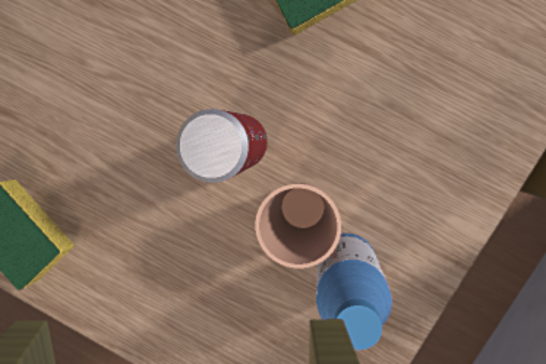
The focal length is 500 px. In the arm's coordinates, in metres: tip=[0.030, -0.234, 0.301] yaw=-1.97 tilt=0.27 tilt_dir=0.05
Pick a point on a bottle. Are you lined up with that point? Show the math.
Bottle: at (354, 290)
Where the gripper would land: (283, 190)
Error right in the picture ≈ 0.052 m
Error up in the picture ≈ -0.063 m
Picture right, in the arm's axes = (cos(yaw), sin(yaw)) = (cos(-1.97), sin(-1.97)) = (-0.389, -0.921)
Picture up, in the arm's axes = (-sin(yaw), cos(yaw)) = (0.921, -0.389)
Move = error right · picture right + error up · picture up = 0.052 · (-0.389, -0.921) + (-0.063) · (0.921, -0.389) = (-0.078, -0.023) m
Target = tip + move = (0.030, -0.234) + (-0.078, -0.023) = (-0.048, -0.257) m
Length of the move = √((-0.078)² + (-0.023)²) = 0.081 m
Lined up (within 0.02 m)? 0.081 ≥ 0.02, so no
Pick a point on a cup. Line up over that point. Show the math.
Cup: at (297, 225)
Where the gripper would land: (283, 190)
Error right in the picture ≈ 0.006 m
Error up in the picture ≈ -0.045 m
Picture right, in the arm's axes = (cos(yaw), sin(yaw)) = (cos(-1.97), sin(-1.97)) = (-0.389, -0.921)
Picture up, in the arm's axes = (-sin(yaw), cos(yaw)) = (0.921, -0.389)
Move = error right · picture right + error up · picture up = 0.006 · (-0.389, -0.921) + (-0.045) · (0.921, -0.389) = (-0.044, 0.012) m
Target = tip + move = (0.030, -0.234) + (-0.044, 0.012) = (-0.014, -0.222) m
Length of the move = √((-0.044)² + 0.012²) = 0.046 m
Lined up already (within 0.02 m)? 0.046 ≥ 0.02, so no
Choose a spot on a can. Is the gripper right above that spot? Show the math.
Can: at (220, 143)
Where the gripper would land: (283, 190)
Error right in the picture ≈ -0.042 m
Error up in the picture ≈ 0.039 m
Picture right, in the arm's axes = (cos(yaw), sin(yaw)) = (cos(-1.97), sin(-1.97)) = (-0.389, -0.921)
Picture up, in the arm's axes = (-sin(yaw), cos(yaw)) = (0.921, -0.389)
Move = error right · picture right + error up · picture up = -0.042 · (-0.389, -0.921) + 0.039 · (0.921, -0.389) = (0.052, 0.024) m
Target = tip + move = (0.030, -0.234) + (0.052, 0.024) = (0.082, -0.210) m
Length of the move = √(0.052² + 0.024²) = 0.057 m
Lined up (within 0.02 m)? 0.057 ≥ 0.02, so no
